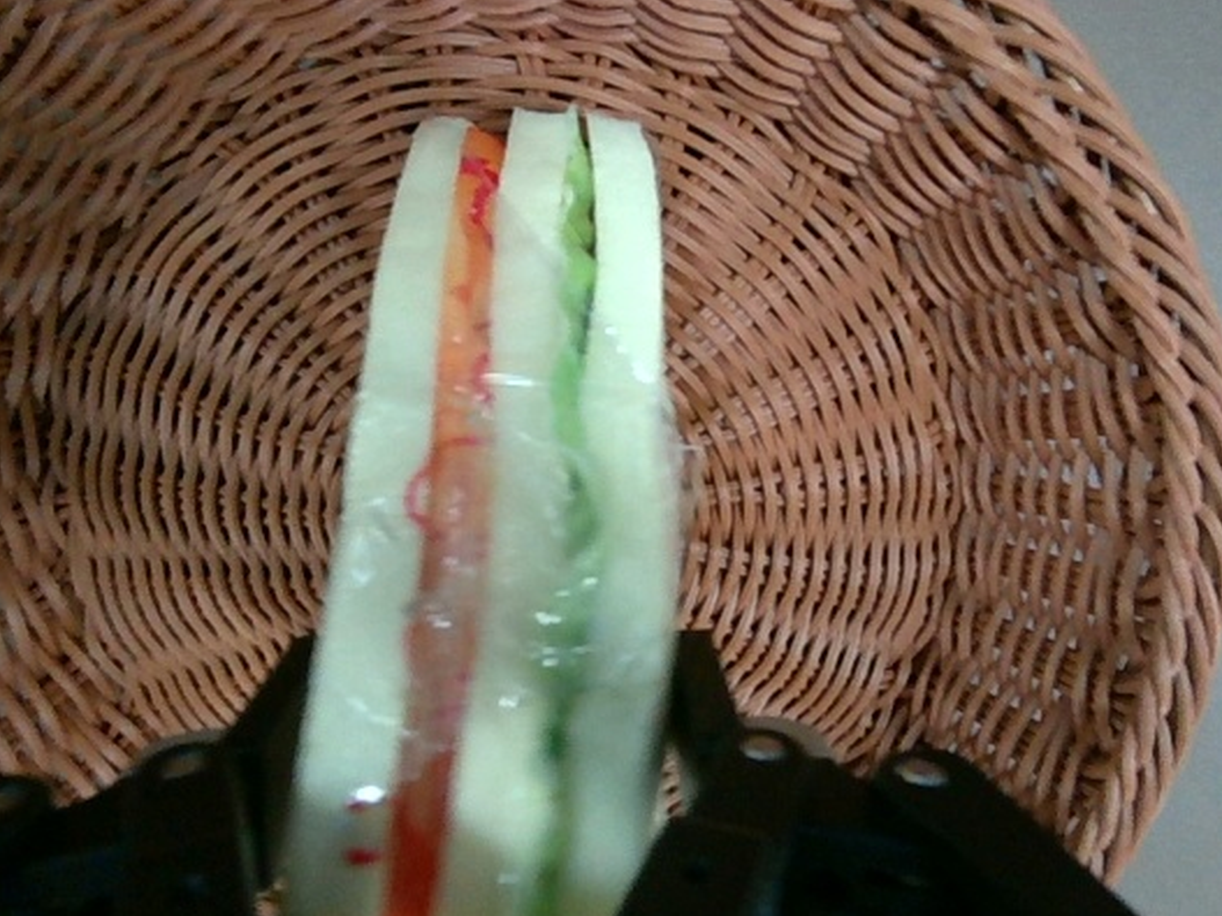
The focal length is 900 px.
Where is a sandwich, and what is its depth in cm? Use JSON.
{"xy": [511, 481], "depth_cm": 14.6}
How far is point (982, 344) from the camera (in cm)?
19.9
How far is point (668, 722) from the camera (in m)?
0.140
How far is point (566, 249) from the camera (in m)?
0.163
